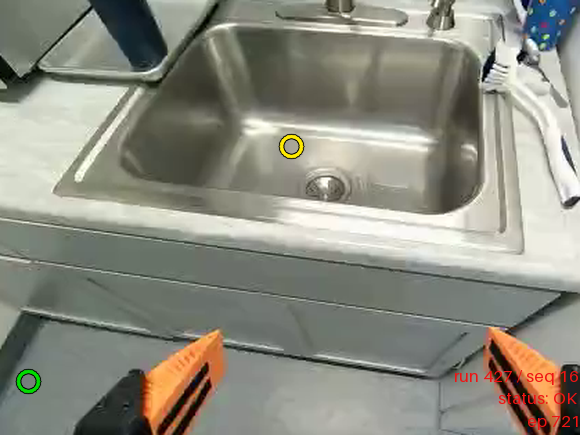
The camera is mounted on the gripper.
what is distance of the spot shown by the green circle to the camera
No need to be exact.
1274 millimetres
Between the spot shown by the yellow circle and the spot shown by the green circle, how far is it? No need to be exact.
1277 millimetres
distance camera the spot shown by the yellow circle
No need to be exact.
818 millimetres
